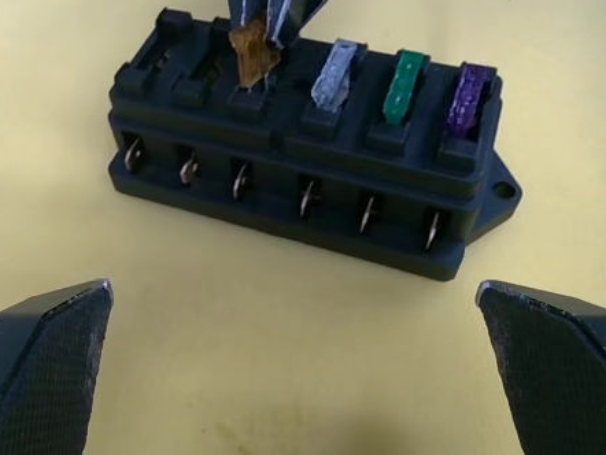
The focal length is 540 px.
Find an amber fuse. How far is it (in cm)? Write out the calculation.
Position in the image: (252, 52)
Edge pixels: (243, 25), (263, 78)
Size in the image = √((263 - 243)² + (78 - 25)²) = 57 px
Physical size ≈ 1.2 cm
Distance from the camera = focal length × physical size / size in the image = 540 × 1.2 / 57 = 11.4 cm
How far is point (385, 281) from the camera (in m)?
0.131
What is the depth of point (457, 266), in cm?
12.4
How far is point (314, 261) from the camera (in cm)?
13.7
